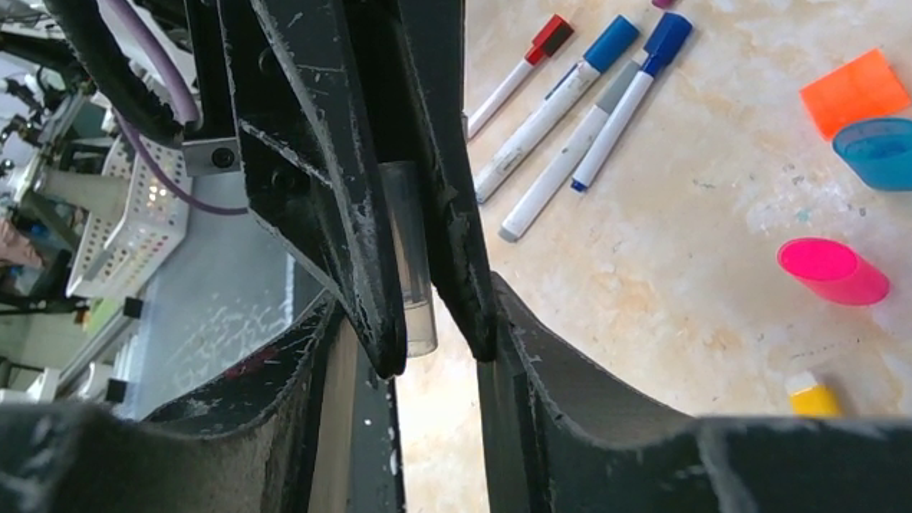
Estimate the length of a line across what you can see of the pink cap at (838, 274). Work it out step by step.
Real span ≈ 3.7 cm
Opposite edges: (791, 240), (876, 302)
Apparent span = √((876 - 791)² + (302 - 240)²) = 105 px
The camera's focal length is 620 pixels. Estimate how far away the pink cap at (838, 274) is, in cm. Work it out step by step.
Distance = focal length · real span / apparent span = 620 · 3.7 / 105 = 21.8 cm
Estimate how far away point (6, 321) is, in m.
4.163
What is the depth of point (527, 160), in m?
0.383
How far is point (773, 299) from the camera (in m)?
0.246
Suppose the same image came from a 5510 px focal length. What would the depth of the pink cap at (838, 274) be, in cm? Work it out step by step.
Distance = focal length · real span / apparent span = 5510 · 3.7 / 105 = 194.2 cm
